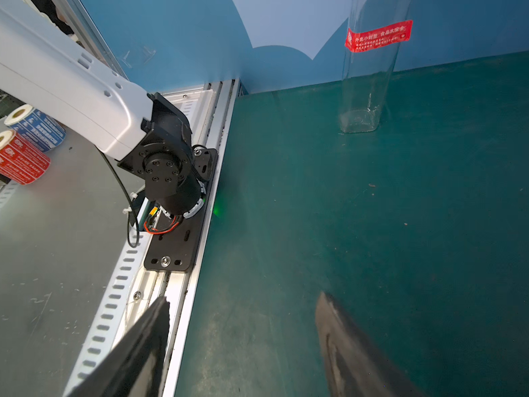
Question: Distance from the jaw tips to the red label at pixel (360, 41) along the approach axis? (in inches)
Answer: 9.7 in

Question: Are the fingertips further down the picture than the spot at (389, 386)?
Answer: No

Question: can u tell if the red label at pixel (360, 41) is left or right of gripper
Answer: Right

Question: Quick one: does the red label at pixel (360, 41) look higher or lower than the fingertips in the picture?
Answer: Higher

